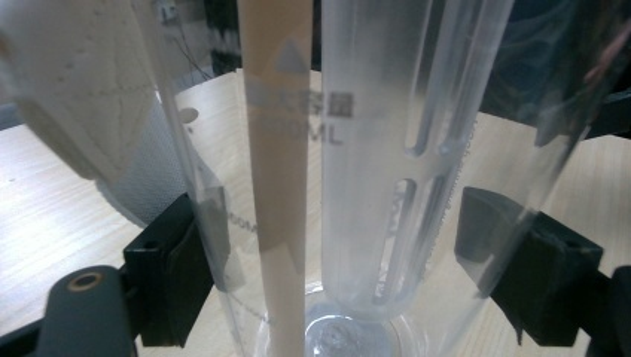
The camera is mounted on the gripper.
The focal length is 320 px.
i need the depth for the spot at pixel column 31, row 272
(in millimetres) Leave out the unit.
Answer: 193
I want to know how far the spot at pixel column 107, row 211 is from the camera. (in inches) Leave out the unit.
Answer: 9.4
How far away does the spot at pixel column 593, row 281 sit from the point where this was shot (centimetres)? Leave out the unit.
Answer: 6.1
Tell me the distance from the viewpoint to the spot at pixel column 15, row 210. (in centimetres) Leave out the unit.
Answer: 23.8
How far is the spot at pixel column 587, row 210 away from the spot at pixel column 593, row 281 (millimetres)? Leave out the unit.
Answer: 236
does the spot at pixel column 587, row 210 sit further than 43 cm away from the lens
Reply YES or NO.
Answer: NO
